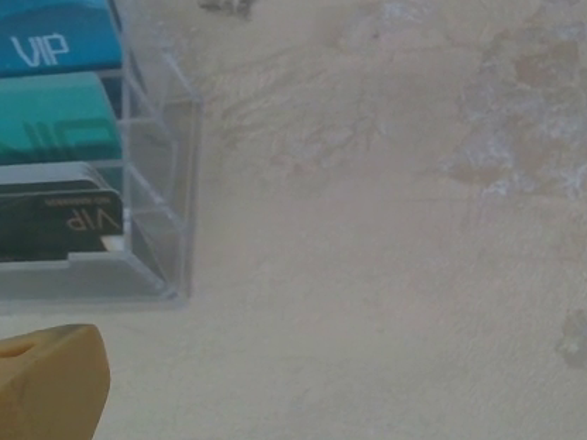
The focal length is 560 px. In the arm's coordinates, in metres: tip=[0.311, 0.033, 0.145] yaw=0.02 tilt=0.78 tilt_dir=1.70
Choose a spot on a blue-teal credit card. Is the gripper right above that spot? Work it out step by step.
Blue-teal credit card: at (34, 119)
Spot straight below the gripper: (420, 337)
Error right in the image ≈ -0.141 m
Error up in the image ≈ 0.077 m
Image right, in the arm's axes = (cos(yaw), sin(yaw)) = (cos(0.02), sin(0.02)) = (1.000, 0.020)
Image up, in the arm's axes = (-sin(yaw), cos(yaw)) = (-0.020, 1.000)
Move = error right · image right + error up · image up = -0.141 · (1.000, 0.020) + 0.077 · (-0.020, 1.000) = (-0.143, 0.074) m
New position = tip + move = (0.311, 0.033) + (-0.143, 0.074) = (0.168, 0.107) m
Length of the move = √((-0.143)² + 0.074²) = 0.161 m
Lined up (within 0.02 m)? 0.161 ≥ 0.02, so no
